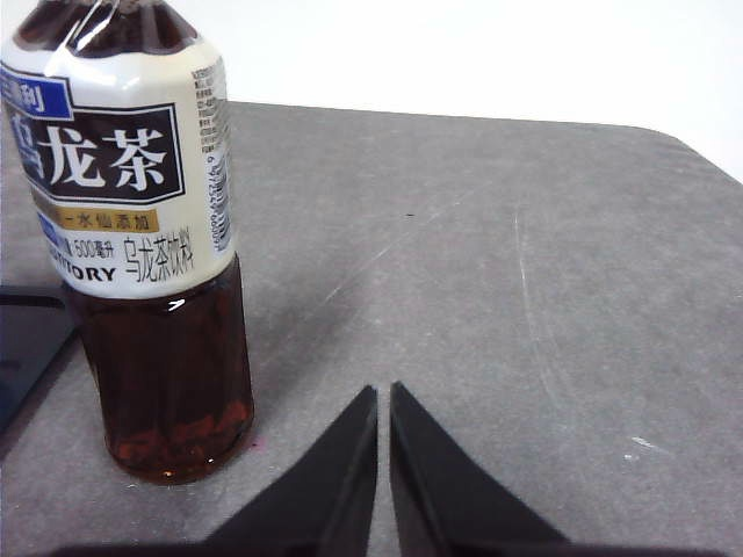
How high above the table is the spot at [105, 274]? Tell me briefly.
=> Its height is 10.7cm.
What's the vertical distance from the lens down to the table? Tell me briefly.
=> It's 20.6cm up.
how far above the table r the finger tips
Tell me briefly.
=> I'd estimate 11.2cm.
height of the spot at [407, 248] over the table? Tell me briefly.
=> It's 0.0cm up.
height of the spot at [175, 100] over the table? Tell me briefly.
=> It's 16.0cm up.
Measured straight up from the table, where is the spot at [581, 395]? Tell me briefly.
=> It's 0.0cm up.
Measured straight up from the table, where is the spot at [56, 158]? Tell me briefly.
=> Its height is 14.5cm.
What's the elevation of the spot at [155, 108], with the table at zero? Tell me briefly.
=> It's 15.8cm up.
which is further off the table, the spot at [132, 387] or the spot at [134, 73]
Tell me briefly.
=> The spot at [134, 73] is higher.
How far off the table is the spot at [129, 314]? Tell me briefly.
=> It's 9.1cm up.
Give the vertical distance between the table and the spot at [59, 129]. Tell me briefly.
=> It's 15.3cm up.
